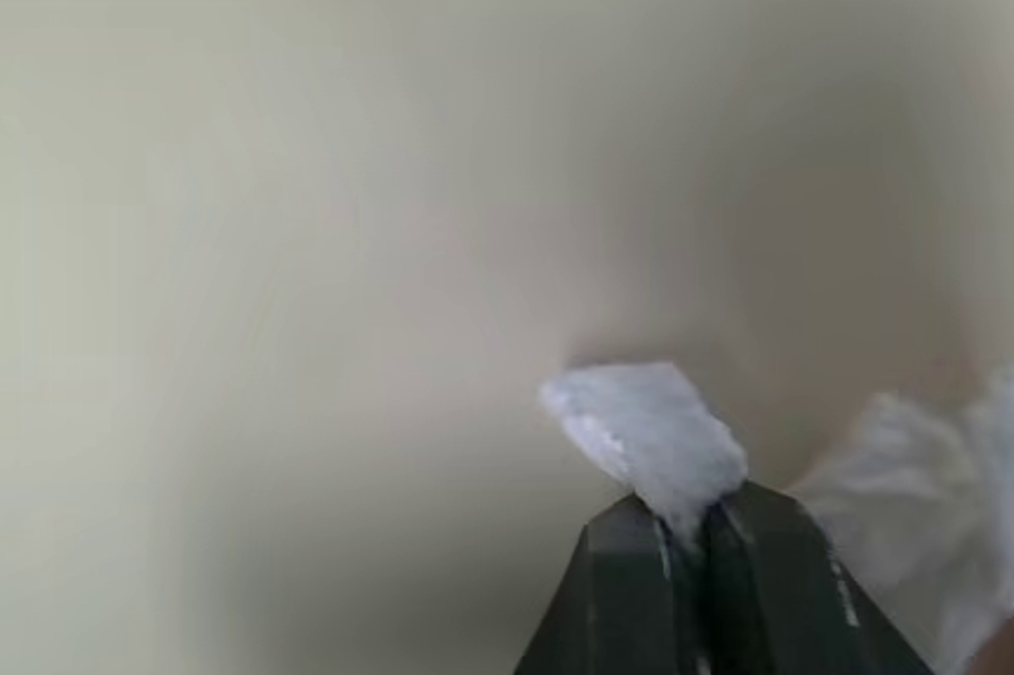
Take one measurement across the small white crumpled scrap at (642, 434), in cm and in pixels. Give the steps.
Actual size ≈ 1.4 cm
Edge pixels: (605, 472), (693, 384)
Size in pixels = √((693 − 605)² + (472 − 384)²) = 124 px
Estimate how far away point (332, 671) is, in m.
0.096
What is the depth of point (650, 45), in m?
0.103
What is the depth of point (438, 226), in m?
0.098
